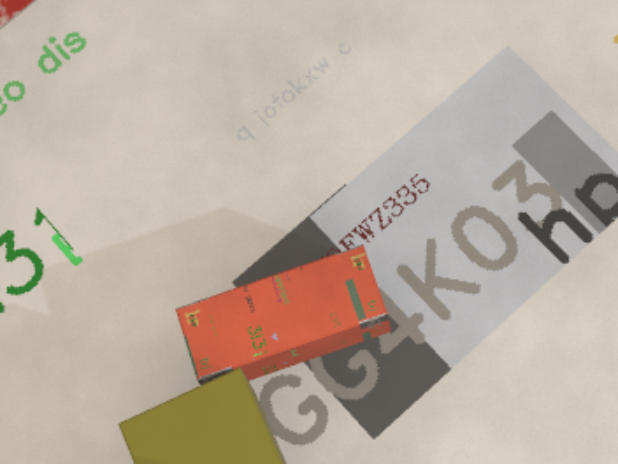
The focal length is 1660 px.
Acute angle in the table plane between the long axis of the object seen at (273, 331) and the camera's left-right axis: 18 degrees
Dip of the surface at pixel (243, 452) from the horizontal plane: 0 degrees
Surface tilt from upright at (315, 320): 90 degrees
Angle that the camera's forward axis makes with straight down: 18 degrees
